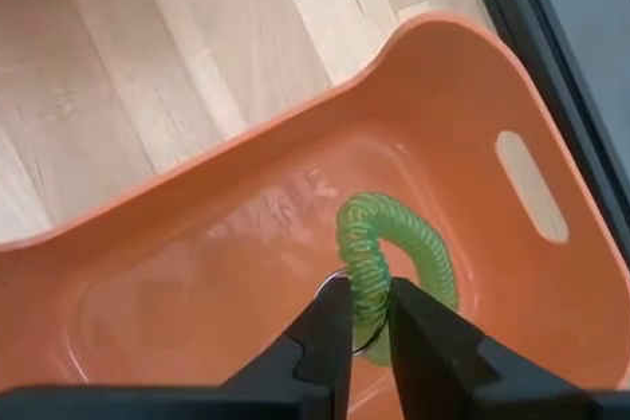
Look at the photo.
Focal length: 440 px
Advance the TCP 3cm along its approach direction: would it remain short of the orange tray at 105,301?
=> yes
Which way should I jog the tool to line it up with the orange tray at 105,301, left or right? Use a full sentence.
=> For alignment with the orange tray at 105,301, the direction of travel is left.
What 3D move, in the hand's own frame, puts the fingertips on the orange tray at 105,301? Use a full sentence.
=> The TCP reaches the orange tray at 105,301 after a tool-frame translation of 10.5cm to the left, 3.6cm down and 6.8cm forward.
